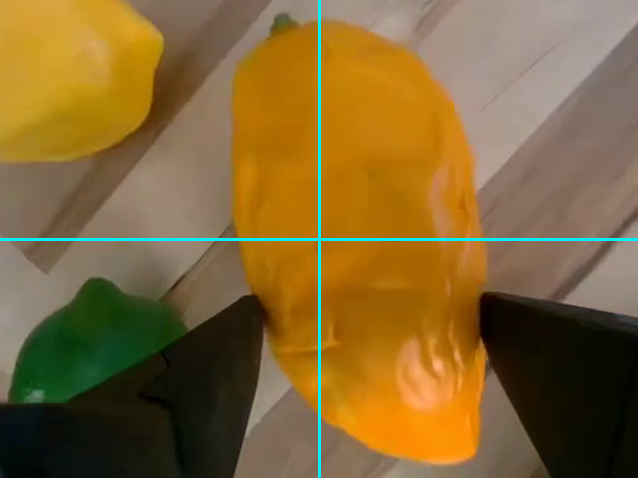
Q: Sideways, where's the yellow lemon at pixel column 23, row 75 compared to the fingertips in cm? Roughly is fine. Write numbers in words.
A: Eight centimetres to the left
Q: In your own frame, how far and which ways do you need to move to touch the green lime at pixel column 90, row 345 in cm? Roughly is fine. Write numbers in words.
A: Seven centimetres to the left, then one centimetre down, then zero centimetres back
